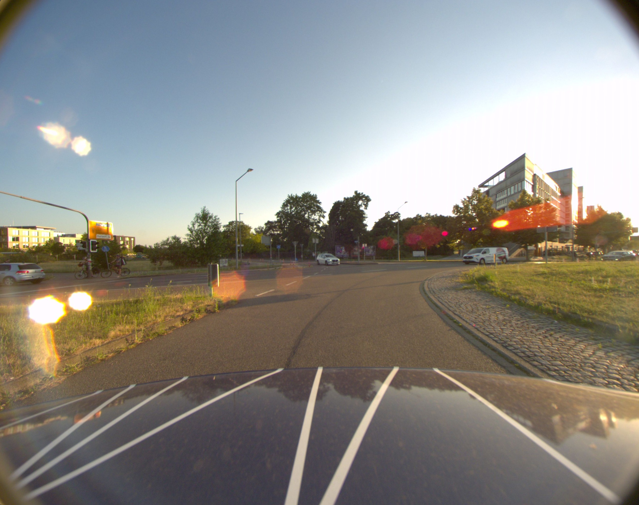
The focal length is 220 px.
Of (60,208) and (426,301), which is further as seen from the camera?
(60,208)

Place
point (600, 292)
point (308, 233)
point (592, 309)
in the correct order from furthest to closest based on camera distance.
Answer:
point (308, 233)
point (600, 292)
point (592, 309)

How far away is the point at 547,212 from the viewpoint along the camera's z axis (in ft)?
123

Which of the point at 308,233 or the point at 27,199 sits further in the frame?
the point at 308,233

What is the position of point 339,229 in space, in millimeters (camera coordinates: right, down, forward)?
(4234, -5758, 51575)

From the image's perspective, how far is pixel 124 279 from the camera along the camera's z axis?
704 inches

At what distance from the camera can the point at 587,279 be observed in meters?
9.22

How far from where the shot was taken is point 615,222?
4903 cm

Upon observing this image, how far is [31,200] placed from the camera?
14545 mm

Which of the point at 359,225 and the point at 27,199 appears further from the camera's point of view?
the point at 359,225

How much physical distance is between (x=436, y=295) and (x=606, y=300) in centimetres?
392

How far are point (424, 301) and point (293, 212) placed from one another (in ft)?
207

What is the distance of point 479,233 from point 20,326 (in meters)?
48.3

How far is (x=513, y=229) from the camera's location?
39.3 meters

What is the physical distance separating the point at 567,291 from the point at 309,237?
61.6 metres

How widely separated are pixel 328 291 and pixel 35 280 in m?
20.1

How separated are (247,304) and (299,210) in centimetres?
6137

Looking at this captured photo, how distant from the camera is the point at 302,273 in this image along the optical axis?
1883cm

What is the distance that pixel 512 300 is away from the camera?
6225 millimetres

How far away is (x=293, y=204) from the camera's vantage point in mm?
63647

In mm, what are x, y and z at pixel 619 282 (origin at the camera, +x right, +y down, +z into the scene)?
(10683, 1000, 8017)

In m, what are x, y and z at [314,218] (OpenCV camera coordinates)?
(-2.11, -11.64, 72.38)

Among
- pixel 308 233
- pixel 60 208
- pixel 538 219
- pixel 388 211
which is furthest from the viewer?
pixel 388 211
